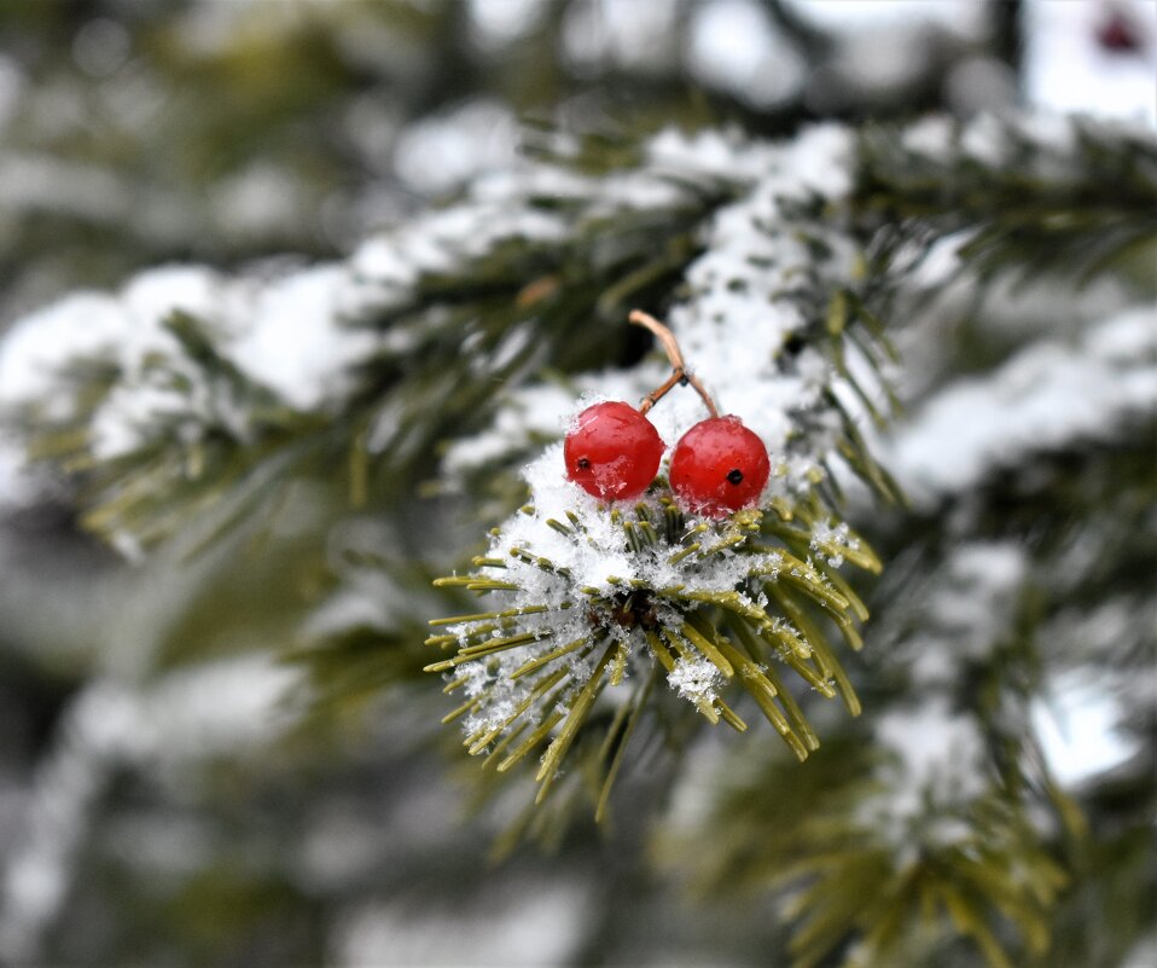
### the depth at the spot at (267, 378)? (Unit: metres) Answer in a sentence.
It's 0.188 meters away.

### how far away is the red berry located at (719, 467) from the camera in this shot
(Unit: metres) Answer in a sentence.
I'd estimate 0.138 meters.

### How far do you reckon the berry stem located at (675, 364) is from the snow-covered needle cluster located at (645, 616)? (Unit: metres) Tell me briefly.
roughly 0.027 meters

